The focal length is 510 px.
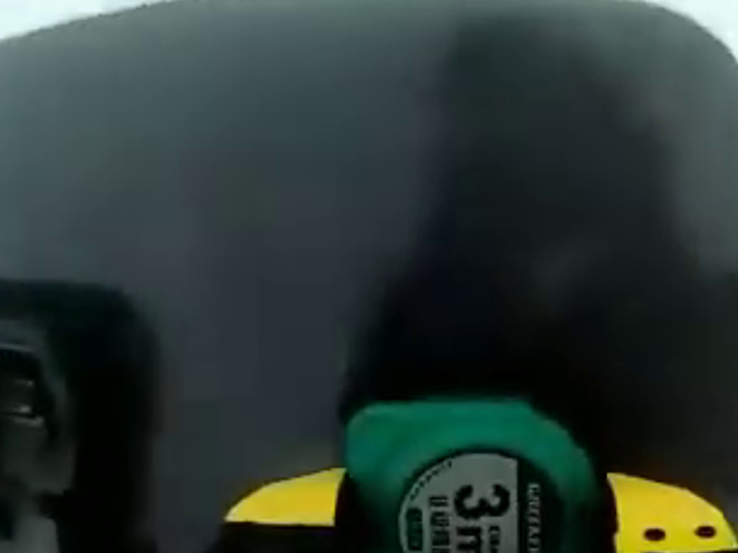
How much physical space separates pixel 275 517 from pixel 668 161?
18.0 centimetres

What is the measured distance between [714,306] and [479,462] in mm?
115

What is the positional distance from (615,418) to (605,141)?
103 mm

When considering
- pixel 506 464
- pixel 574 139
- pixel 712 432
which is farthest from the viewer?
pixel 574 139

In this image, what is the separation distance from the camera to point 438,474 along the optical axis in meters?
0.10

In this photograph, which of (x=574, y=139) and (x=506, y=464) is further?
(x=574, y=139)

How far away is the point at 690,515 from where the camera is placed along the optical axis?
7.6 centimetres

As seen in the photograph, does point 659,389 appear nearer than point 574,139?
Yes

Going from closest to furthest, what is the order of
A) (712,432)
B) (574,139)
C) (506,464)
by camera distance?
(506,464), (712,432), (574,139)

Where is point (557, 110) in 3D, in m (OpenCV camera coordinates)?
(0.071, -0.065, 0.181)

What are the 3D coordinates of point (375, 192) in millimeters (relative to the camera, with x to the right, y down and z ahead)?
(2, -29, 178)

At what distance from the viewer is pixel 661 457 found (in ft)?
0.45

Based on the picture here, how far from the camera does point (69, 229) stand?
0.19 meters

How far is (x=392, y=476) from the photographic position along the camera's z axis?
0.10 m

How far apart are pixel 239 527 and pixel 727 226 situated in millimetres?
188

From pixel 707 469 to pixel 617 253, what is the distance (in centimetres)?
8.2

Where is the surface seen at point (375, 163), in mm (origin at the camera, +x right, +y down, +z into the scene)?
(2, -40, 181)

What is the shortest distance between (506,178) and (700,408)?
0.348 feet

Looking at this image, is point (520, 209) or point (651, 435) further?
point (520, 209)

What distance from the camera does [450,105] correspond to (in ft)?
0.61

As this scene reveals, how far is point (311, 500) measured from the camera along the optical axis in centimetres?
9.6

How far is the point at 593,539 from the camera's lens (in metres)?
0.09

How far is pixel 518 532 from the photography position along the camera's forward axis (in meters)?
0.09
